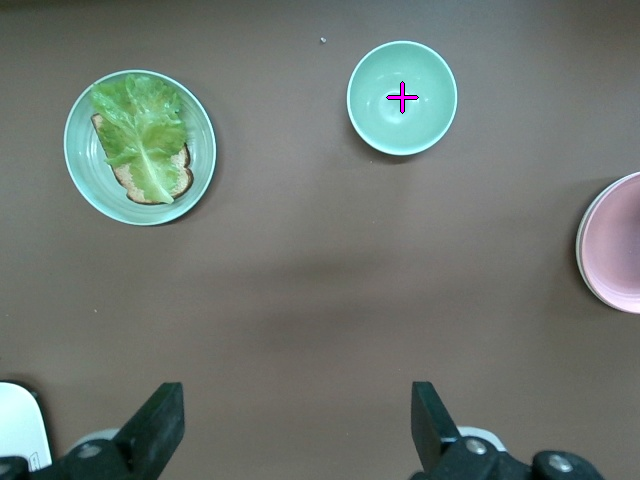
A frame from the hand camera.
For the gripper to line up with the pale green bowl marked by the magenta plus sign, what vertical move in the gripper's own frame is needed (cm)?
up: 22.2
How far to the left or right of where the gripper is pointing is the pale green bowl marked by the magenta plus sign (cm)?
right: 11.3
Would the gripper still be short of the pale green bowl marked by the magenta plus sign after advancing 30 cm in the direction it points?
Yes
